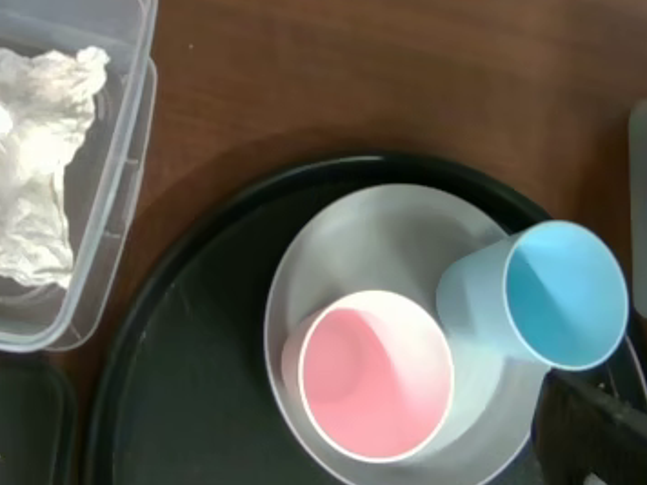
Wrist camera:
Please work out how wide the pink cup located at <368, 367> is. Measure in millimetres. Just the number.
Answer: 76
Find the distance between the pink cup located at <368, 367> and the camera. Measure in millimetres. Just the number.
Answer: 291
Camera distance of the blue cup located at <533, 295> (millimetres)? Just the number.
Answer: 362
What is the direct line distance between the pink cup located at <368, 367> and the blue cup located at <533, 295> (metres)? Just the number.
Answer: 0.138
